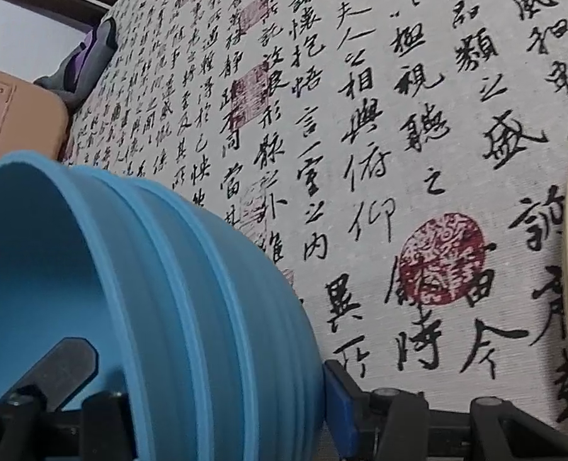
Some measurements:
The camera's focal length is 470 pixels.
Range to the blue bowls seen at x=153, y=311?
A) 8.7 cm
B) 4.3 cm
A)
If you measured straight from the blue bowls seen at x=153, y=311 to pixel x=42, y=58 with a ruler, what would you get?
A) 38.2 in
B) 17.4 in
A)
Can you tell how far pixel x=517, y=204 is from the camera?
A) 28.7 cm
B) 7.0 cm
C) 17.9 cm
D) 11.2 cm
C)
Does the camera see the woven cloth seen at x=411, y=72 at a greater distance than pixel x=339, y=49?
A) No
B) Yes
A)
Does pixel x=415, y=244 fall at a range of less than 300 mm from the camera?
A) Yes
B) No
A)
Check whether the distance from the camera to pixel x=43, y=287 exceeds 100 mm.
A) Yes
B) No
A)
